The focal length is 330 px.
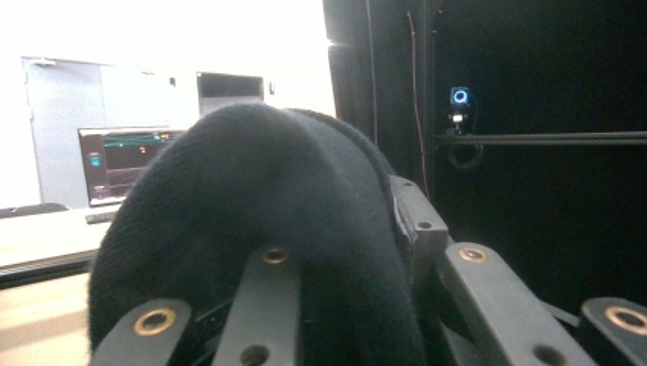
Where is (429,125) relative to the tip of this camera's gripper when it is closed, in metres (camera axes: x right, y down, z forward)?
(0.494, -0.273, 1.448)

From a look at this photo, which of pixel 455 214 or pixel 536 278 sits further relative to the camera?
pixel 455 214

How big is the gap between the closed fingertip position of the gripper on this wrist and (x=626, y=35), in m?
1.403

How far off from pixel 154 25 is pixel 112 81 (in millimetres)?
816

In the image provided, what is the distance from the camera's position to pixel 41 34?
3236mm

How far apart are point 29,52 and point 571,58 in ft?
14.239

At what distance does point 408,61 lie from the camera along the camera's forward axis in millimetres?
1512

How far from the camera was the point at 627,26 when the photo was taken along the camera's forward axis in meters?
1.033

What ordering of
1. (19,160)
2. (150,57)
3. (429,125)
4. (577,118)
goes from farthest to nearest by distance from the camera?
(150,57) → (19,160) → (429,125) → (577,118)

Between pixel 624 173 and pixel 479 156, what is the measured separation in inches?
19.92

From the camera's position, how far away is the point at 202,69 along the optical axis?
4124 mm

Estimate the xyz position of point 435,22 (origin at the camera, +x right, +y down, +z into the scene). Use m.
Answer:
(0.525, -0.745, 1.528)

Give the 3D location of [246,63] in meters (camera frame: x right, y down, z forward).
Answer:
(-1.026, -1.600, 4.435)

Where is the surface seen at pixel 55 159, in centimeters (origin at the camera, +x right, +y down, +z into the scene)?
(-274.9, -23.5, 337.2)

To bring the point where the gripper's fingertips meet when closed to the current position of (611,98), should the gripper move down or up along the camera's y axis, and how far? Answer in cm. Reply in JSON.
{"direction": "up", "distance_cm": 28.4}

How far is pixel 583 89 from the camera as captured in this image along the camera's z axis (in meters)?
1.142

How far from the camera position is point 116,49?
3.589 meters

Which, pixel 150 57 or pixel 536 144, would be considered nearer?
pixel 536 144

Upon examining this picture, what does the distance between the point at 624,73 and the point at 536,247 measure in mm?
681

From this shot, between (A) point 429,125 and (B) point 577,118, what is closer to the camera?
(B) point 577,118

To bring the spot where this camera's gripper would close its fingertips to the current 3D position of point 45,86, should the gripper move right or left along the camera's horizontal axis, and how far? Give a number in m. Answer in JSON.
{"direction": "left", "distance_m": 2.793}

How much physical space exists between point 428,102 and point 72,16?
378.5 cm

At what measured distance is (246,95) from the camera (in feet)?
14.916

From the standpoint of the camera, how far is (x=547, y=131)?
125.5 cm

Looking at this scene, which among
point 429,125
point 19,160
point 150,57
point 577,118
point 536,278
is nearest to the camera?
point 577,118

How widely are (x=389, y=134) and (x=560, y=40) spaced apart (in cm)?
71.6

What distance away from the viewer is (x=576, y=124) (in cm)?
117.1
